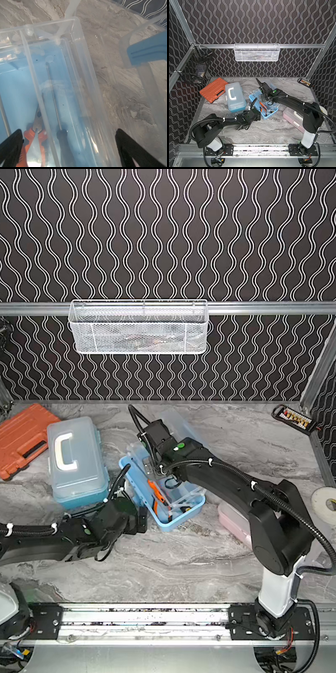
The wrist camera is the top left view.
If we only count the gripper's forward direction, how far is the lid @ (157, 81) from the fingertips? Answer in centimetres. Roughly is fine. 22 centimeters.
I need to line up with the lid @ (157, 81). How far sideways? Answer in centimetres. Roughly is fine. Right by 29 centimeters.
